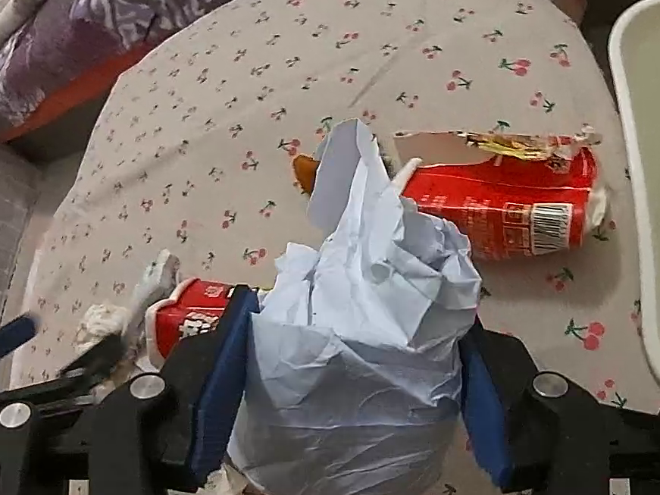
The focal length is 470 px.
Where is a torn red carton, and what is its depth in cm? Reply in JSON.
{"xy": [520, 195], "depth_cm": 17.8}
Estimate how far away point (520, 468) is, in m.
0.06
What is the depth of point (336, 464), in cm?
9.3
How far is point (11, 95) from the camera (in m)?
0.86
